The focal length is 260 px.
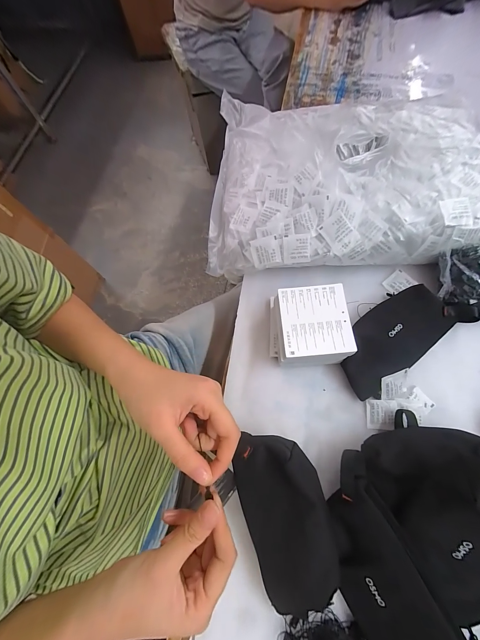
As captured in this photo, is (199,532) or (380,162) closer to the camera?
(199,532)

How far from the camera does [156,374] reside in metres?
0.225

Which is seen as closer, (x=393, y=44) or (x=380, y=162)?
(x=380, y=162)

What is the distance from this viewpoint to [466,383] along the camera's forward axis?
0.342 metres

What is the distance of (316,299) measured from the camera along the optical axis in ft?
1.154

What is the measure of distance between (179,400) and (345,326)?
232 mm

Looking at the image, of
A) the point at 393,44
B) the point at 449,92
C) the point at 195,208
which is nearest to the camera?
the point at 449,92

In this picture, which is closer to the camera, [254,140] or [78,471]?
[78,471]

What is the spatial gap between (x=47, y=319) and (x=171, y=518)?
0.790ft

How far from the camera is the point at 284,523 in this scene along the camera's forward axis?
0.252 meters

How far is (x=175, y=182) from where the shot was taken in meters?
1.736

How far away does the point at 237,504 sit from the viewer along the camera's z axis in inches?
11.86

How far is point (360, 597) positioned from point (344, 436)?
165 mm

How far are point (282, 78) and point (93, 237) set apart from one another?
4.093 ft

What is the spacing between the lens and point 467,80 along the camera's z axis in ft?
2.149

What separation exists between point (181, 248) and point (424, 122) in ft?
4.212

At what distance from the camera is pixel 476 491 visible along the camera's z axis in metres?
0.191

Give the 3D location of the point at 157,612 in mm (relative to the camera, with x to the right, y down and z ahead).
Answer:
(-56, 201, 163)

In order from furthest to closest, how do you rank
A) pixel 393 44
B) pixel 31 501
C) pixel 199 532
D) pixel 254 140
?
1. pixel 393 44
2. pixel 254 140
3. pixel 31 501
4. pixel 199 532

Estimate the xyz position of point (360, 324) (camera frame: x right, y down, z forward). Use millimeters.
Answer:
(176, 9, 364)

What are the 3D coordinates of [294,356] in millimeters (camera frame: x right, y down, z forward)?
(71, 49, 319)

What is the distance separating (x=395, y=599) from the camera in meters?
0.218

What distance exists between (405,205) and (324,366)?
0.256 m
